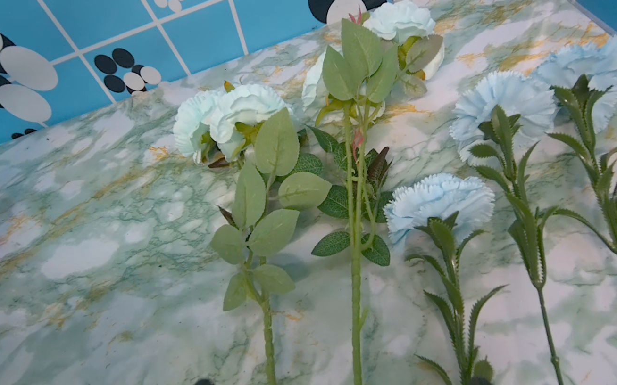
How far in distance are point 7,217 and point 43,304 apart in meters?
0.16

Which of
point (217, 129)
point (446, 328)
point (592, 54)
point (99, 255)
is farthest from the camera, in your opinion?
point (99, 255)

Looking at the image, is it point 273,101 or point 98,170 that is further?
point 98,170

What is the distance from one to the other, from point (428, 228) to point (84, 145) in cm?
45.5

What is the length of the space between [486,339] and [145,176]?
0.36 meters

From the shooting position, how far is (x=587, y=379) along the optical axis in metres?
0.16

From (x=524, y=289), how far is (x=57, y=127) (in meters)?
0.61

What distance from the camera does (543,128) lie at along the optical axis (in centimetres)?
22.6

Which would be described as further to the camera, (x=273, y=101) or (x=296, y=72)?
(x=296, y=72)

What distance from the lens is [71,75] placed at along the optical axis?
462mm

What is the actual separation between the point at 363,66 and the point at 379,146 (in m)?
0.07

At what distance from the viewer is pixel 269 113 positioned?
287 mm

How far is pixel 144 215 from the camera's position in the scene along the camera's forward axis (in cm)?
33.9

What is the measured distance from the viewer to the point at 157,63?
0.46 m

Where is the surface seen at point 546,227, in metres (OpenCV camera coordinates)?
(0.172, 0.024, 0.214)

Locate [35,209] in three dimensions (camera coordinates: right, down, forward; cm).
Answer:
(-31.9, 2.1, 39.8)

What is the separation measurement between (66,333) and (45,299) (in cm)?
5.3

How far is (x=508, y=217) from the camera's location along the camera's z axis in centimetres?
22.6

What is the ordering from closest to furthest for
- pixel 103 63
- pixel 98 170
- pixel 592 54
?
1. pixel 592 54
2. pixel 98 170
3. pixel 103 63

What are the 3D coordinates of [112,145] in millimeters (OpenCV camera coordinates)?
(-249, -54, 430)

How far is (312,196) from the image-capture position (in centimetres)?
25.4

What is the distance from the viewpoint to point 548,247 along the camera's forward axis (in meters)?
0.20

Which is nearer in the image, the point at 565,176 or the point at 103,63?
the point at 565,176
